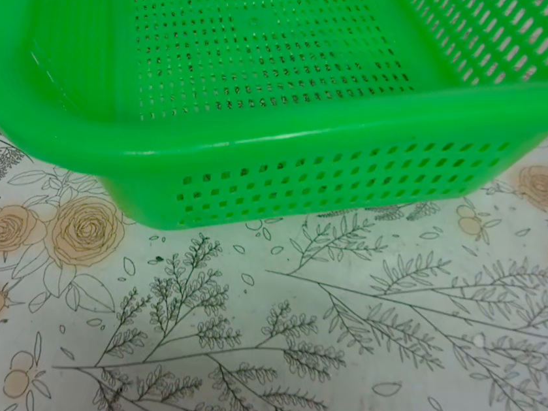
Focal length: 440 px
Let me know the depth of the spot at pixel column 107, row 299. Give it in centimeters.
19.2
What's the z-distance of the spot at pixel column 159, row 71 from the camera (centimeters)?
27.3
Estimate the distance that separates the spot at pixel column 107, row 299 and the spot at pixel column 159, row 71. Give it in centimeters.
14.6
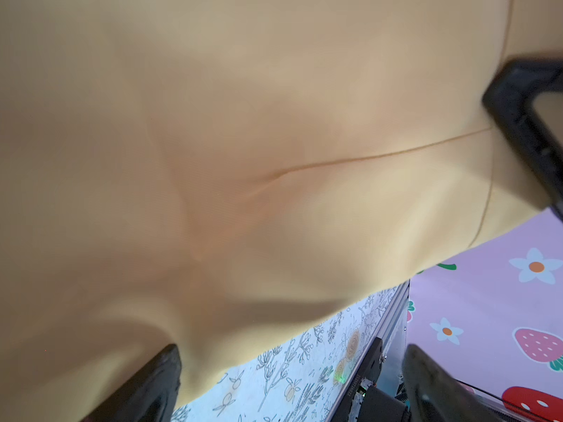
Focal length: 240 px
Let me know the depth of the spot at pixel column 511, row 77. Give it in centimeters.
8.0
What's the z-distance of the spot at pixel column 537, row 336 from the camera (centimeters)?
40.4
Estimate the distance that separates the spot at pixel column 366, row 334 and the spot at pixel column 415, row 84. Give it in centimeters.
34.7
